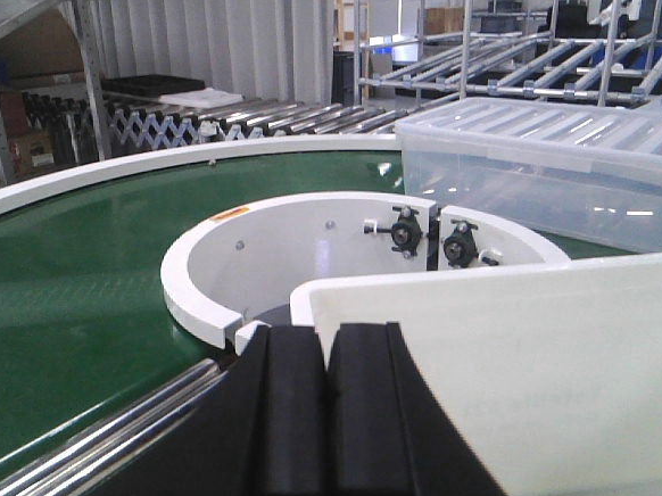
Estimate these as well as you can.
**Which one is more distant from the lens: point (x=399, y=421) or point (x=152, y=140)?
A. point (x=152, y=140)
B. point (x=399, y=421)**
A

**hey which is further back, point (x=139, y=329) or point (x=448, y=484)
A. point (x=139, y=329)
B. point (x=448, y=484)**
A

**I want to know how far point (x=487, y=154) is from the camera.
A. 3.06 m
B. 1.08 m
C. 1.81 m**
B

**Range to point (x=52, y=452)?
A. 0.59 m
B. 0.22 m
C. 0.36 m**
A

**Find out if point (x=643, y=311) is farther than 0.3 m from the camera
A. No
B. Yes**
B

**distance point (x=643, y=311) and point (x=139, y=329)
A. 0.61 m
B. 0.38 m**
A

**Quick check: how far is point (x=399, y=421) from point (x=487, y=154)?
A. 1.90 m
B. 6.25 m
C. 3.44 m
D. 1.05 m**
D

